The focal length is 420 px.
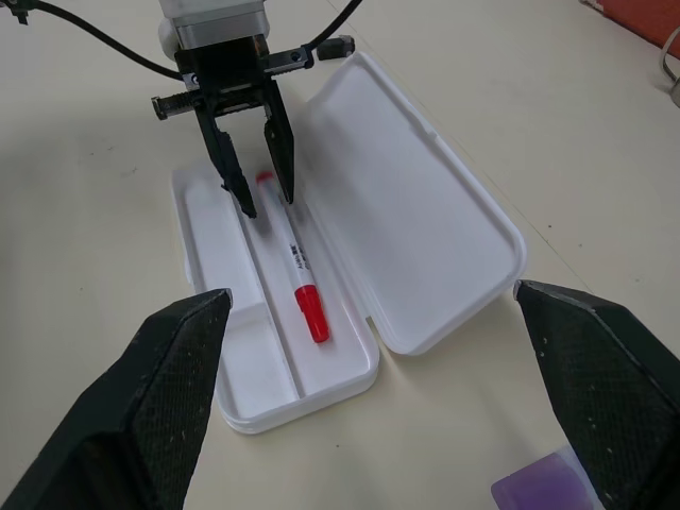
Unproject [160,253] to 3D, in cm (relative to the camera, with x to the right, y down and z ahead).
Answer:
(-11.4, -0.4, 26.6)

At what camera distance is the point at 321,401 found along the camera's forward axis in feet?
0.701

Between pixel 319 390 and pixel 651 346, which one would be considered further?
pixel 319 390

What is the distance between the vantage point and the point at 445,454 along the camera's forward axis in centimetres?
20.3

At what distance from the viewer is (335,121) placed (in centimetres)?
28.3

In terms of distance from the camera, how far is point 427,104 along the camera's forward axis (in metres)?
0.369

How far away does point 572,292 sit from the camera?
8.7 cm

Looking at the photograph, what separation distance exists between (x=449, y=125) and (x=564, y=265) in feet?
0.497

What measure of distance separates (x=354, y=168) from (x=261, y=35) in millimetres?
95

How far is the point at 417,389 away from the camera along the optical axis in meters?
0.220

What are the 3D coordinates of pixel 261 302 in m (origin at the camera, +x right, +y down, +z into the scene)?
(-0.045, 0.026, 0.247)

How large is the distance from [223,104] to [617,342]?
243mm

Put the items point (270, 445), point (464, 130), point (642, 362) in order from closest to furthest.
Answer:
point (642, 362), point (270, 445), point (464, 130)

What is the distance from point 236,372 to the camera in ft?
0.732

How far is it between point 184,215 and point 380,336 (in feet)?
0.515

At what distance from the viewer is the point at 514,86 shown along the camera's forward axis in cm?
39.1

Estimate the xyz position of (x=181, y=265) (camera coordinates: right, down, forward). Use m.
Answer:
(-0.099, 0.004, 0.262)

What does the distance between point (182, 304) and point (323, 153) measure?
0.730 ft

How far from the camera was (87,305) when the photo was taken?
0.244 metres

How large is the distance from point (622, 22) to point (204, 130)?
494 millimetres

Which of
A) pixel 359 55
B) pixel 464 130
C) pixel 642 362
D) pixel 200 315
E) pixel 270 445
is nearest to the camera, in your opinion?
pixel 642 362

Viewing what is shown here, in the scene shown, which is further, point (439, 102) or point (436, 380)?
point (439, 102)

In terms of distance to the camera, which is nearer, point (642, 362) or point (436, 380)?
point (642, 362)
